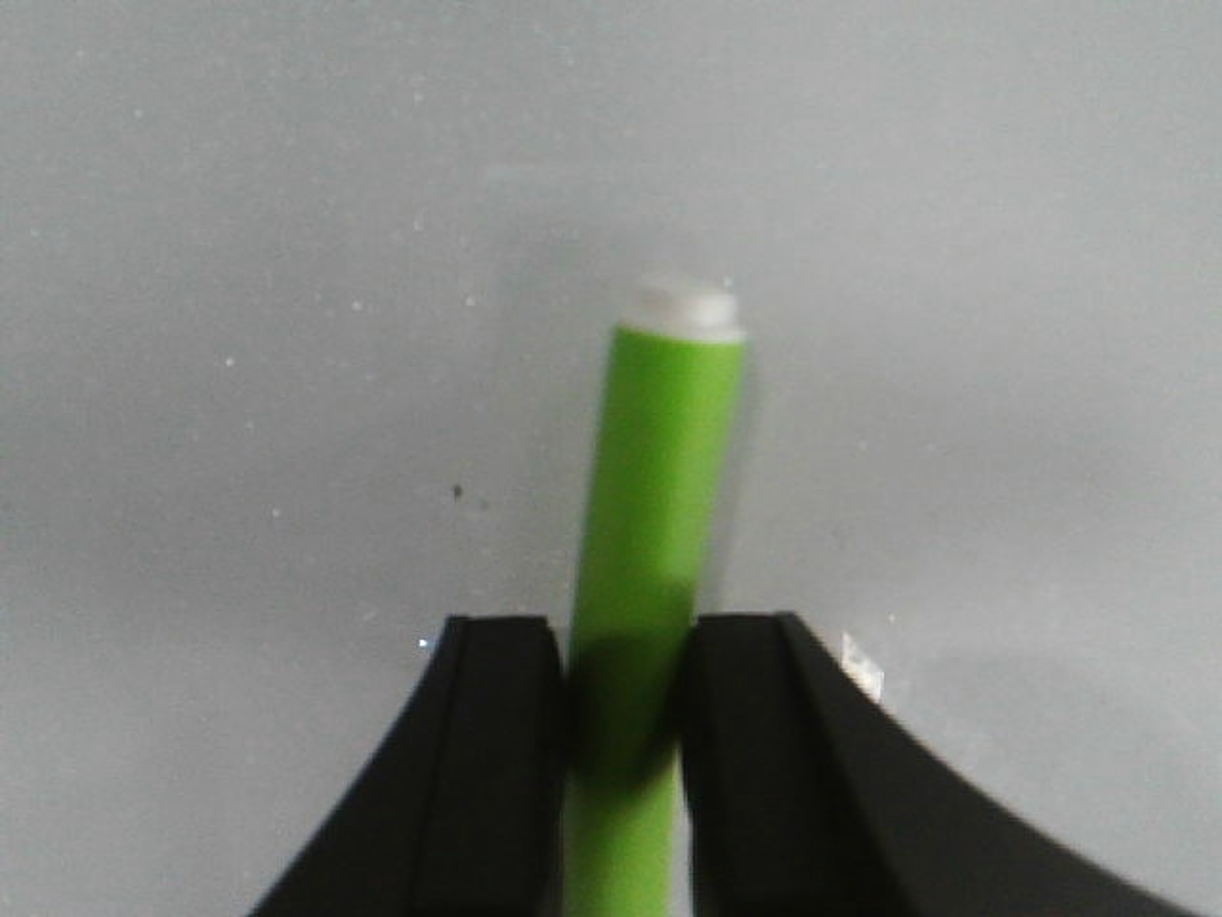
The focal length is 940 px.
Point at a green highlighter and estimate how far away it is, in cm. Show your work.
Location: (650, 553)
Endpoints: (575, 593), (696, 610)
Span in the image = √((696 - 575)² + (610 - 593)²) = 122 px
Physical span ≈ 1.4 cm
Depth = focal length × physical span / span in the image = 940 × 1.4 / 122 = 10.8 cm
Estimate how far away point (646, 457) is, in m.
0.103
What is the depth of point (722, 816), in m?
0.081
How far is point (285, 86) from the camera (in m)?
0.113
